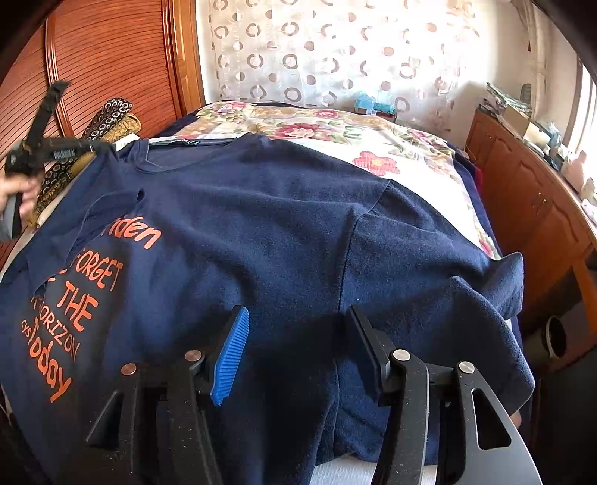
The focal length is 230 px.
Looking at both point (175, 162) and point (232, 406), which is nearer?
point (232, 406)

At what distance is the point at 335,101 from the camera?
5.033 ft

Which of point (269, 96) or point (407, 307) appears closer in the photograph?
point (407, 307)

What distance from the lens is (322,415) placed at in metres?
0.084

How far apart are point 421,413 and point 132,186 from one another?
28.3cm

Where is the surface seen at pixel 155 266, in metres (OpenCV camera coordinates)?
(-0.093, 0.008, 0.132)

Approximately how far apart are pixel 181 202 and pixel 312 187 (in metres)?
0.109

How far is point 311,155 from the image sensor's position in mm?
198

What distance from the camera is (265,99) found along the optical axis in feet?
5.366

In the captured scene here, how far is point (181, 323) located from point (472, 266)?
0.176 m

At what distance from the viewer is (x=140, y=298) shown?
115 mm

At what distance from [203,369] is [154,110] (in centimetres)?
131.8

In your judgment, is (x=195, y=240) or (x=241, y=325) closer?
(x=241, y=325)

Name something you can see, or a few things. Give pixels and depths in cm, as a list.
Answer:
- navy T-shirt (261, 209): 15.5 cm
- floral bedspread (392, 142): 86.7 cm

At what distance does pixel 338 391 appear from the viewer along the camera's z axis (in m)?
0.091

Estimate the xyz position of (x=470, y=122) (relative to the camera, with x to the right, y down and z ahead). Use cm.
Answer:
(137.4, -105.8, 123.8)

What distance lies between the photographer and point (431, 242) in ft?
0.418

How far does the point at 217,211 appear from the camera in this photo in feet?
0.529
